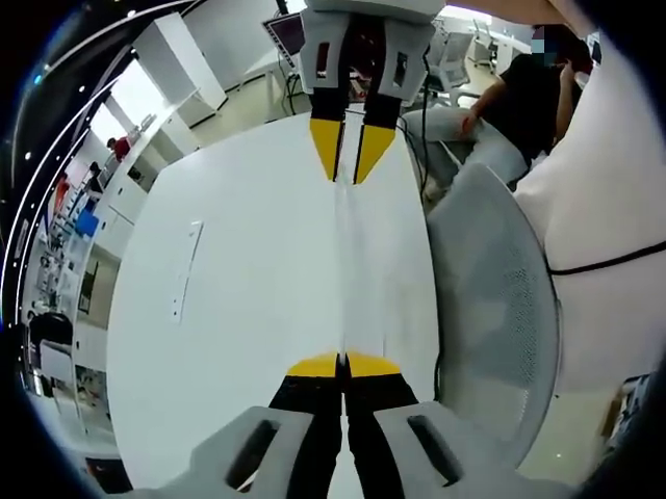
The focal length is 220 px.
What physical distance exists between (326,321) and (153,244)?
70.1cm

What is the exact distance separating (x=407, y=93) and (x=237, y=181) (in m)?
0.600

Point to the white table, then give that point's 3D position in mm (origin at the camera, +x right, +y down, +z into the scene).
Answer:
[250,312], at (-177, 122, 400)

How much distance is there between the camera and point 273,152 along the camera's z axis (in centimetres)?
60.9

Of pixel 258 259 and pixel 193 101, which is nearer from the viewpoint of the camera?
pixel 258 259

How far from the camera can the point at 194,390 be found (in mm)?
343

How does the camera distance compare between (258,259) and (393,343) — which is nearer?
(393,343)

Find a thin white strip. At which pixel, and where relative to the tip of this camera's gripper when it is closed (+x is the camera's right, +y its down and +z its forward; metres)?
(185, 270), offset (-0.413, 0.004, 0.364)

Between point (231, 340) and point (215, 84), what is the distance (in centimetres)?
475.7

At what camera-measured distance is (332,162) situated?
0.150m

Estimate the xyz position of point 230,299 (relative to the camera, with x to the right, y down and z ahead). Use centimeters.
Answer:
(-23.3, 10.5, 42.1)

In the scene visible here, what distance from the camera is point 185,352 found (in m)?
0.387

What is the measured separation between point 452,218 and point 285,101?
2.972m

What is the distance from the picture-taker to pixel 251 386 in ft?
1.094

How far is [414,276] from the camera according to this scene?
1.192 ft

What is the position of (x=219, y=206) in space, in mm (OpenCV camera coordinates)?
(-349, -127, 561)

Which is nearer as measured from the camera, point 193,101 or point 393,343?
point 393,343

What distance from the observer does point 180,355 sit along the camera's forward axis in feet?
1.267

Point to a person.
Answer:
(526, 94)

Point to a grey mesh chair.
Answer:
[500,312]

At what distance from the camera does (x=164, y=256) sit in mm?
539
